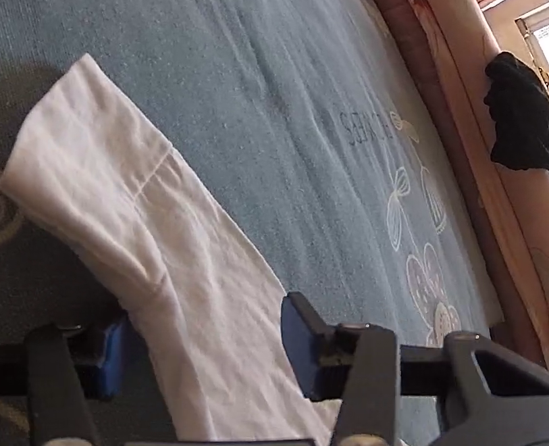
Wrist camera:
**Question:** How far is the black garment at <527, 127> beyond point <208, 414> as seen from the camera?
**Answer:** About 24.0 inches

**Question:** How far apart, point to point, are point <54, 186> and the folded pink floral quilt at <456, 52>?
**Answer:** About 34.0 inches

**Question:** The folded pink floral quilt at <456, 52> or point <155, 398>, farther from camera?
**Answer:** The folded pink floral quilt at <456, 52>

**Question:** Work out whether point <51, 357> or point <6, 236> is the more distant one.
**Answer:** Point <6, 236>

